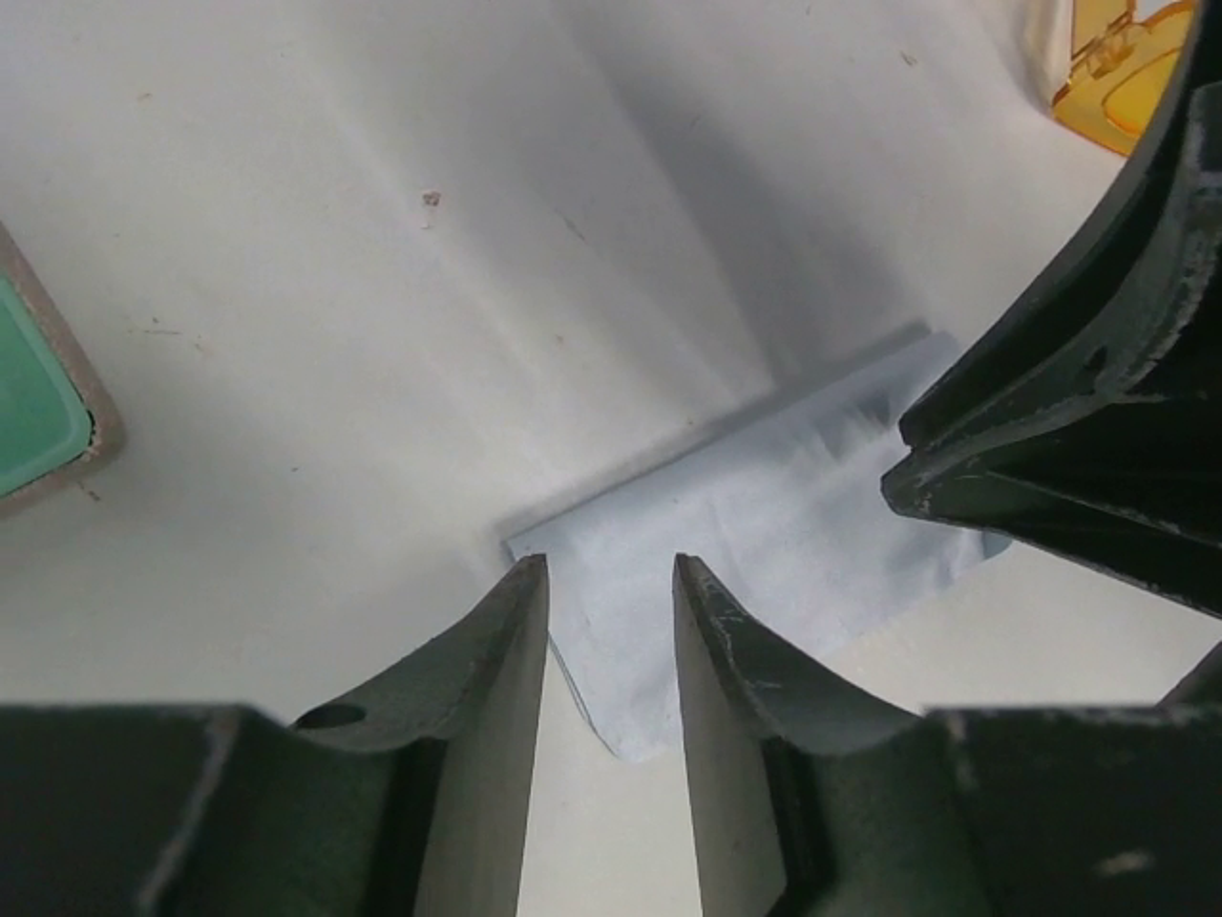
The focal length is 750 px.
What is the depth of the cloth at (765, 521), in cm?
21.2
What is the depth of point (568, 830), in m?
0.191
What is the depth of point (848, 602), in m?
0.209
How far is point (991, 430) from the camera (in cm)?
14.9
